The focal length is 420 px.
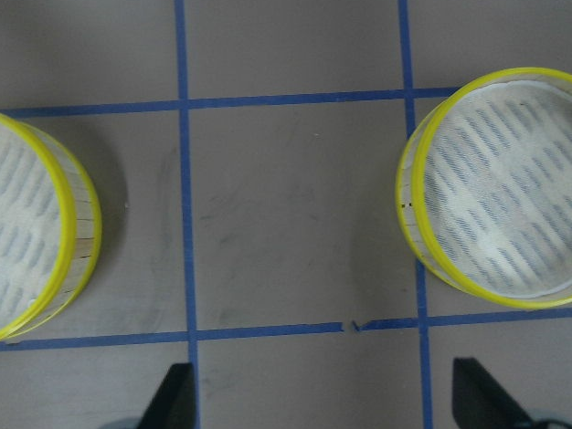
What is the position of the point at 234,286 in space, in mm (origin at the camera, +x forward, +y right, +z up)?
(437, -53, -74)

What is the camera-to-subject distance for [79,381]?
435 mm

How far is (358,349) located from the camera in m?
0.437

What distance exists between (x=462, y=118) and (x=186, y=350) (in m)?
0.365

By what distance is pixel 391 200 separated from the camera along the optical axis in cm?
44.2

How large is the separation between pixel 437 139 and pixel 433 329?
0.197 metres

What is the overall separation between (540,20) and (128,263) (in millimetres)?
508

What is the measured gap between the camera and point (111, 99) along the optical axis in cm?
44.1

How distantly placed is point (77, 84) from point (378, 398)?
0.452 metres

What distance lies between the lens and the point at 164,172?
0.440 meters

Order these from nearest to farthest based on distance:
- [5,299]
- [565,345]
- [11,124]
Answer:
[11,124]
[5,299]
[565,345]

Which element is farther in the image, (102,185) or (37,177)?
(102,185)

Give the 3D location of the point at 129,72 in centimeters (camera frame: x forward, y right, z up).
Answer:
(44.1, -16.4, 14.8)

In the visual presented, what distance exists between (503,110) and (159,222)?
0.368m

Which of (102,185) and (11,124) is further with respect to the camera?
(102,185)

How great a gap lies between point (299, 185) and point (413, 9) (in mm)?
224

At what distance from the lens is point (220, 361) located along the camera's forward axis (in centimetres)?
43.6

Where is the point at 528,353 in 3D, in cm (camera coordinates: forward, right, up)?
(43.8, 25.4, -14.6)

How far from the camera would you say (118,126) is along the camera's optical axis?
17.34 inches

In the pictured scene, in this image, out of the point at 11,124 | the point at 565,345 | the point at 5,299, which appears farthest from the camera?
the point at 565,345

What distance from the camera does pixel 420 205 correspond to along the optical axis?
380 millimetres

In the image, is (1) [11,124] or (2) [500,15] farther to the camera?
(2) [500,15]

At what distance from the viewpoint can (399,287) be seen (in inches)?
17.30
